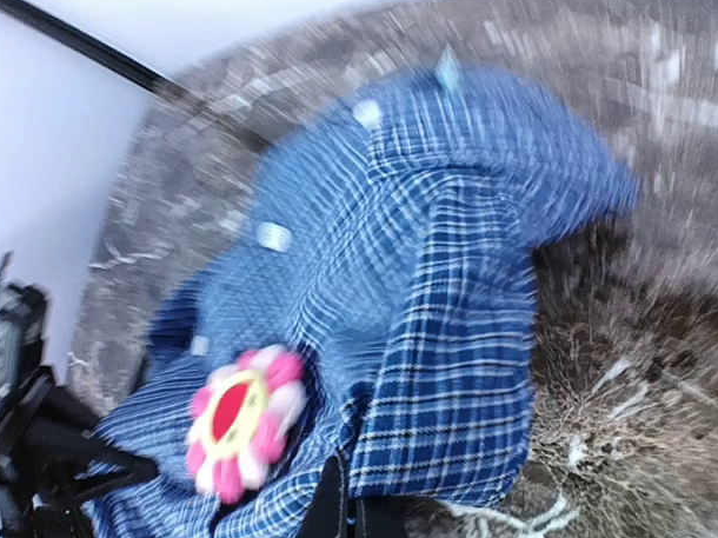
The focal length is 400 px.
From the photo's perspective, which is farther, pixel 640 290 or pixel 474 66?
pixel 474 66

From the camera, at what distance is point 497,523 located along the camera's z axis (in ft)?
0.565

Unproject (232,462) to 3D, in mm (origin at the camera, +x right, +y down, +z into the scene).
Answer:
(-59, 91, 168)

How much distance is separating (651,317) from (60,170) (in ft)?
2.591

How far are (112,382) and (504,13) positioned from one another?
1.881 ft

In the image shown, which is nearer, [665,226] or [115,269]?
[665,226]

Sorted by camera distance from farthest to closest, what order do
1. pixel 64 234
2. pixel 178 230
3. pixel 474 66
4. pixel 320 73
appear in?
pixel 64 234, pixel 178 230, pixel 320 73, pixel 474 66

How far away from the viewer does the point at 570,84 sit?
20.7 centimetres

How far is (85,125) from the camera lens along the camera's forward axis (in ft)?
1.865

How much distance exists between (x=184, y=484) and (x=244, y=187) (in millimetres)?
259

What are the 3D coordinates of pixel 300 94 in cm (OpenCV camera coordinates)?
(-5.4, -16.2, 35.0)

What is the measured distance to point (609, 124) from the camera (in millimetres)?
189

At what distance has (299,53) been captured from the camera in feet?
1.224

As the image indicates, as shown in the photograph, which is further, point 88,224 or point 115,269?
point 88,224

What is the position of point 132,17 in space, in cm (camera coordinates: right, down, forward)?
(-33.0, -36.9, 44.5)

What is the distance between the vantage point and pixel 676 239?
15.8cm

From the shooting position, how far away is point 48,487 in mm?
168

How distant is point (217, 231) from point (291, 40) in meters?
0.225

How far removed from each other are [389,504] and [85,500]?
8.85 inches

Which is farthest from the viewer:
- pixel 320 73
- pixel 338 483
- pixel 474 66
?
pixel 320 73

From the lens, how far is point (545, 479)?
0.547 feet

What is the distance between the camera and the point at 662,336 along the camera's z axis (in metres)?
0.153

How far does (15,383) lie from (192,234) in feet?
0.840
